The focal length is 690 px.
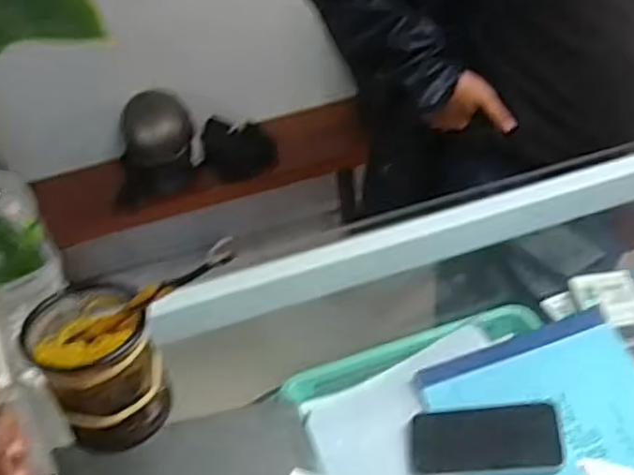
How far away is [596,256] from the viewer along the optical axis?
846mm

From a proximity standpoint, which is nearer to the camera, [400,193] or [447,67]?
[447,67]

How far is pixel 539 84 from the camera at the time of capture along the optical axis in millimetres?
929

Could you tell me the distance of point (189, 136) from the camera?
6.279 feet

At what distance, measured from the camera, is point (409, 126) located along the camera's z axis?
3.594 feet

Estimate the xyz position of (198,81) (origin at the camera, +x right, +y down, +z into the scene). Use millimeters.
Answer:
(-407, -533, 2415)

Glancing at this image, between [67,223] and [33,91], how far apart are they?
414mm

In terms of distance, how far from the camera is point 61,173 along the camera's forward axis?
2158 mm

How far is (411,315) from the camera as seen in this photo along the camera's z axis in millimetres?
837

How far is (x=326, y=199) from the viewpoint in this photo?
2236mm

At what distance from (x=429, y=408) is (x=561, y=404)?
0.132 metres

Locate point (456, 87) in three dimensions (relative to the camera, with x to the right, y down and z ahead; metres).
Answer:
(0.192, -0.205, 0.959)

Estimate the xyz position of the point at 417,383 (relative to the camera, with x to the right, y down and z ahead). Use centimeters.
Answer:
(10.8, 15.7, 73.2)

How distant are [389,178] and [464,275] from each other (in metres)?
0.326

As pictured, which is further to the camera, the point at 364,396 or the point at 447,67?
the point at 447,67

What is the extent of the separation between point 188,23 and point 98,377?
2027 millimetres

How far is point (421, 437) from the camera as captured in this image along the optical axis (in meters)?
0.696

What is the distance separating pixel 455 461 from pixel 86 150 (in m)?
1.824

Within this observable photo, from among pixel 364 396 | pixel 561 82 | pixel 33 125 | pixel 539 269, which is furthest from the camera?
pixel 33 125

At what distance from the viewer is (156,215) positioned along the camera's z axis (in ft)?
6.030

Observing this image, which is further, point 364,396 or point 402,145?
point 402,145

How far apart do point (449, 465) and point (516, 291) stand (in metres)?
0.246

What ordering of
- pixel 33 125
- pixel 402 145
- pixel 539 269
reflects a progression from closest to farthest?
pixel 539 269 → pixel 402 145 → pixel 33 125
